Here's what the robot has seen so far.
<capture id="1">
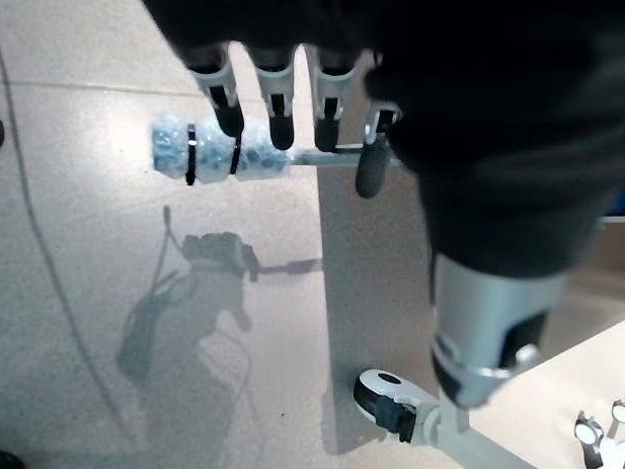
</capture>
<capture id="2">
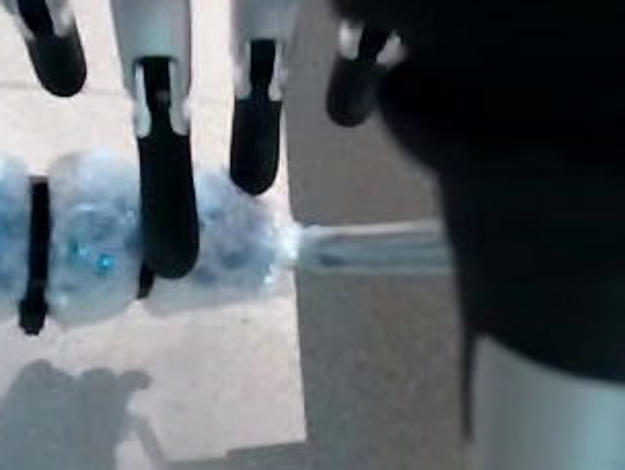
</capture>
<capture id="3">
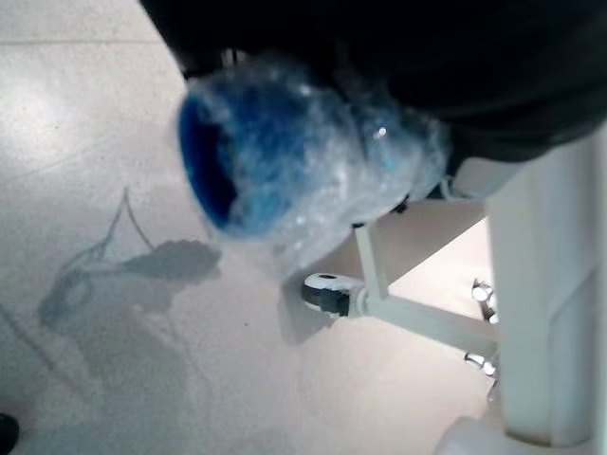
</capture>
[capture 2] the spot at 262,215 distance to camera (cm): 21.5
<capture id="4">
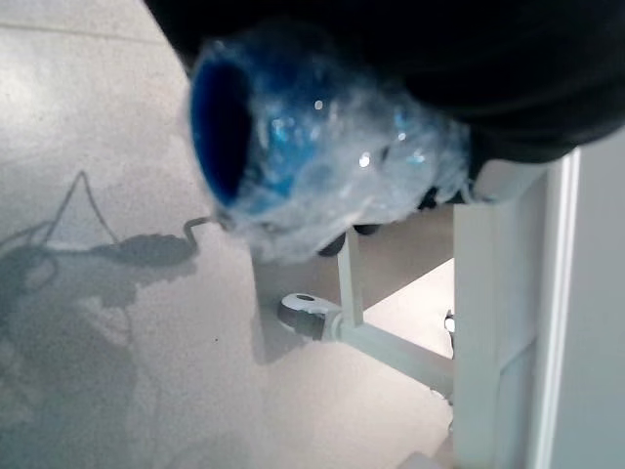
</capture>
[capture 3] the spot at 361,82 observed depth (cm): 9.3
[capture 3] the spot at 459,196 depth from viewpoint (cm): 11.3
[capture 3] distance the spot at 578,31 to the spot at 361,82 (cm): 5.2
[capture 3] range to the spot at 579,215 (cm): 20.5
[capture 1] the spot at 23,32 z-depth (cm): 40.5
